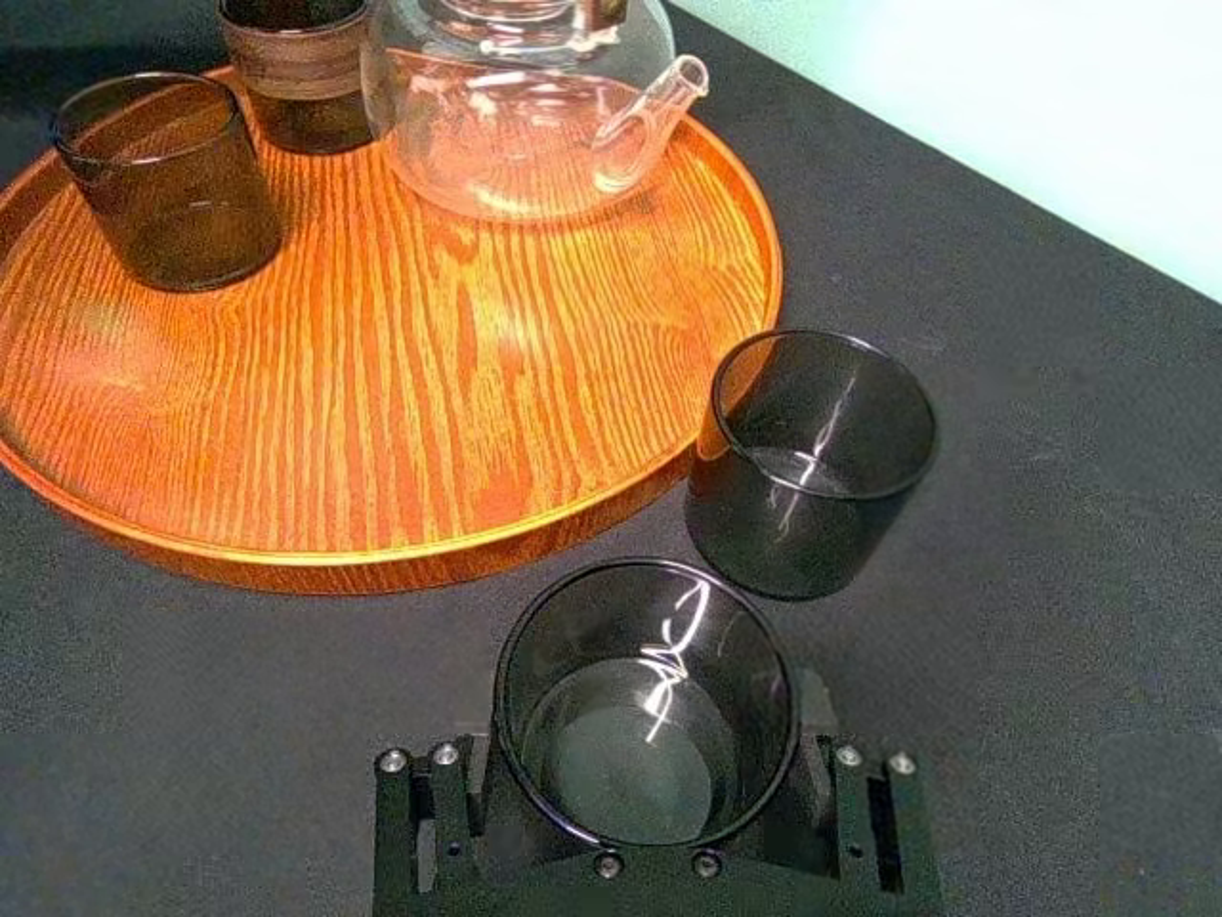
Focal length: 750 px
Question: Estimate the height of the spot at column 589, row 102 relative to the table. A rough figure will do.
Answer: approx. 6 centimetres

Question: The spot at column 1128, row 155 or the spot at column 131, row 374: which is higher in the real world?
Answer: the spot at column 1128, row 155

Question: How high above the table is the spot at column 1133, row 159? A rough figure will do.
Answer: approx. 3 centimetres

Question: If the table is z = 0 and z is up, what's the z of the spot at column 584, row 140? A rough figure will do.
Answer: approx. 5 centimetres

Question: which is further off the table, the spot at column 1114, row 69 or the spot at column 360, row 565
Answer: the spot at column 1114, row 69

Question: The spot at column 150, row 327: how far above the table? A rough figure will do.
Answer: approx. 0 centimetres

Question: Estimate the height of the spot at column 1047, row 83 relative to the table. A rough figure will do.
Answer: approx. 5 centimetres

